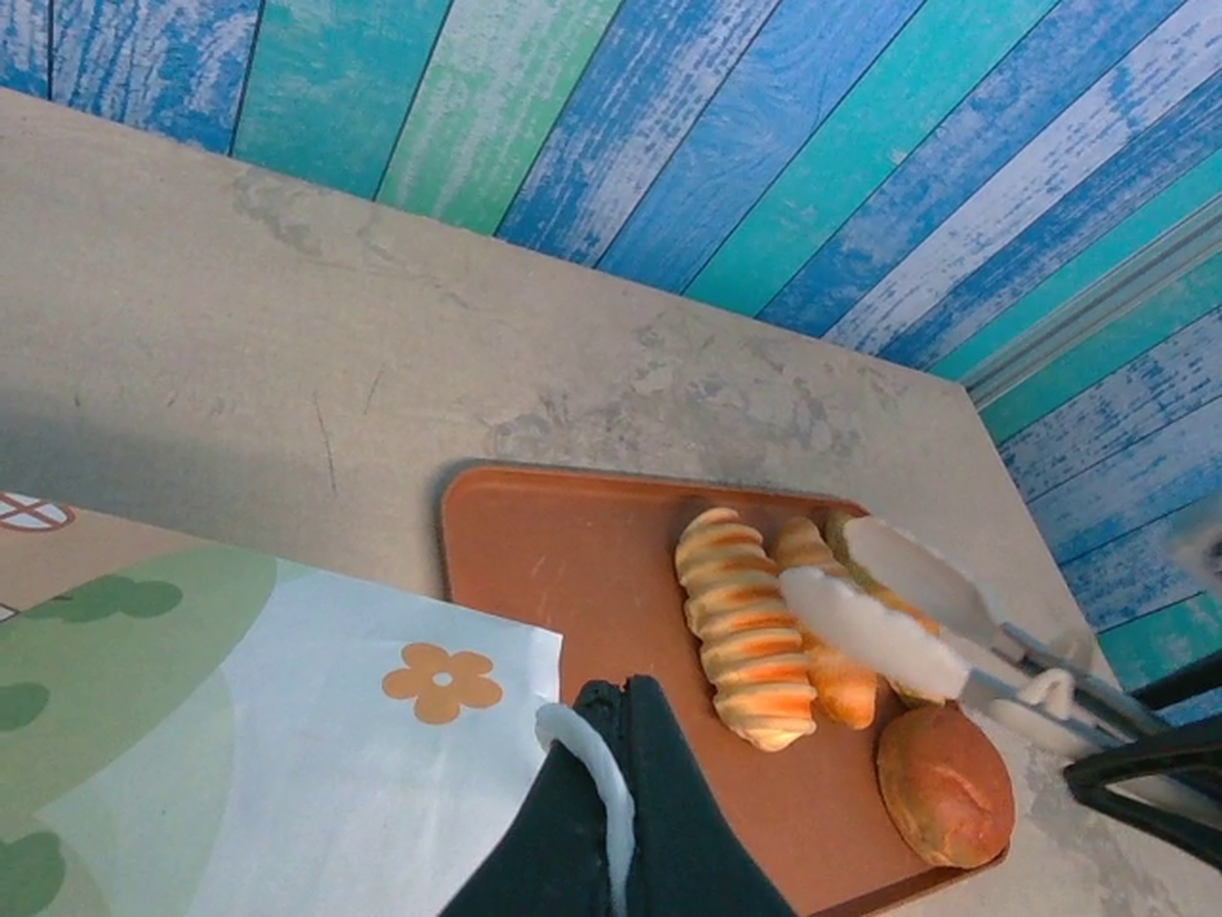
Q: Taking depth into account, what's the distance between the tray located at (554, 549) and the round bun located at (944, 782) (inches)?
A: Close to 10.7 in.
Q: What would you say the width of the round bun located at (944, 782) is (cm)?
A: Close to 8.1 cm.
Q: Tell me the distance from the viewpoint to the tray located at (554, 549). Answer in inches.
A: Estimated at 17.1 in.
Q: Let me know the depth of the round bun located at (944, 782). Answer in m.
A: Roughly 0.444 m from the viewpoint.
